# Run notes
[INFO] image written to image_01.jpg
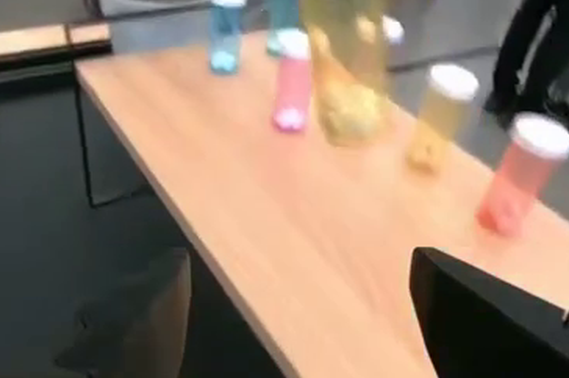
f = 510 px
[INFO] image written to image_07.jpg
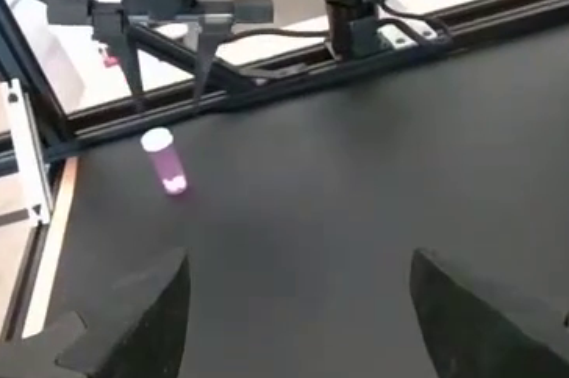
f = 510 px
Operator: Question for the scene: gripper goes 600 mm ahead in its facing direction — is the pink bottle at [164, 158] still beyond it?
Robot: no
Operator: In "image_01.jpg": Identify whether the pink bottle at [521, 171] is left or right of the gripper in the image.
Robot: The answer is right.
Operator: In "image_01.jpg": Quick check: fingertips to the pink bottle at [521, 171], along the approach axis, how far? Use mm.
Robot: Close to 147 mm.
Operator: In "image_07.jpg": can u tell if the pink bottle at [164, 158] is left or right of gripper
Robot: Left, I think.
